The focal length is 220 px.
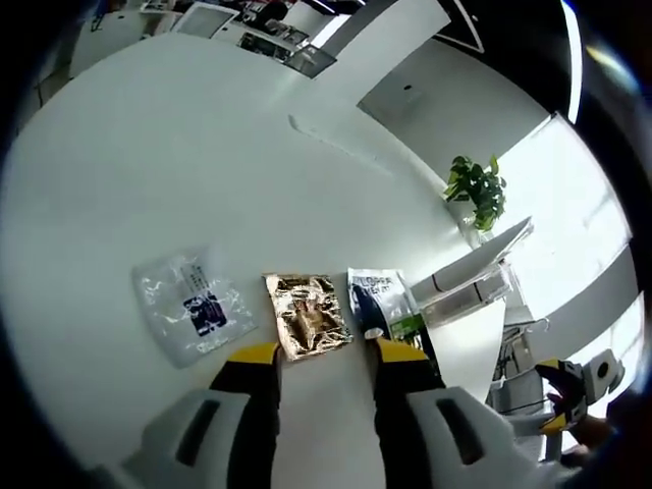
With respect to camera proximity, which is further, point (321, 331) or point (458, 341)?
point (458, 341)

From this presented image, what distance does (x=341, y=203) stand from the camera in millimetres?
270

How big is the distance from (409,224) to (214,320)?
366mm

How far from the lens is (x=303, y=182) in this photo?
9.47 inches

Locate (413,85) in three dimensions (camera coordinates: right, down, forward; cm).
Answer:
(123.9, -238.1, 237.4)

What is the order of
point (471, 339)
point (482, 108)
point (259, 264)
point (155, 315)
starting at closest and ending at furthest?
point (155, 315)
point (259, 264)
point (471, 339)
point (482, 108)

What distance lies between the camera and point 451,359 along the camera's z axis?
0.817 ft

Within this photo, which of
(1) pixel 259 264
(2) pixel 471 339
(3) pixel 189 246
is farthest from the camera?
(2) pixel 471 339

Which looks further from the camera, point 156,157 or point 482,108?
point 482,108

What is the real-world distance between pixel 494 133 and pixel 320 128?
2649mm

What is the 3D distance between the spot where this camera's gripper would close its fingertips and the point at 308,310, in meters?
0.034

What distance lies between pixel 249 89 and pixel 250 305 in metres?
0.385

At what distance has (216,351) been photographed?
0.328 feet

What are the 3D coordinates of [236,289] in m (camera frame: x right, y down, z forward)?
(-0.061, 0.029, 0.130)

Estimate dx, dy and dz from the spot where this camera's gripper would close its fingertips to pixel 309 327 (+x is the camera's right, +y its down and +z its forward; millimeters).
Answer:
(-13, 10, 24)

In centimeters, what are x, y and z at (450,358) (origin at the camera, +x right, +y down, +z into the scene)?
(17.9, 16.8, 25.0)

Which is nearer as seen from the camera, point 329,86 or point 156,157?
point 156,157

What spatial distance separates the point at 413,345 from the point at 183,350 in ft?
0.705

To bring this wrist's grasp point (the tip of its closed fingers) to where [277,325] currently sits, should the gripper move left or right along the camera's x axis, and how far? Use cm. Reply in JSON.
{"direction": "left", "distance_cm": 3.2}

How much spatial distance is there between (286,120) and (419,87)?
321.6 centimetres

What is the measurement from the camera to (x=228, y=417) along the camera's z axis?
0.047m

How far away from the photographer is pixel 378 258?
0.841 ft

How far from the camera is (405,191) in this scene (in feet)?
1.673

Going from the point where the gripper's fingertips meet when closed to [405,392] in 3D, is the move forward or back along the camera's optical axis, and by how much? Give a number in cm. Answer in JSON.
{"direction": "back", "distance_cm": 6.2}

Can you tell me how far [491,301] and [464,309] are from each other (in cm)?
5.0

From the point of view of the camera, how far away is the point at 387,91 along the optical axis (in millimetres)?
2658

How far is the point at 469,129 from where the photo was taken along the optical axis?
197.1cm
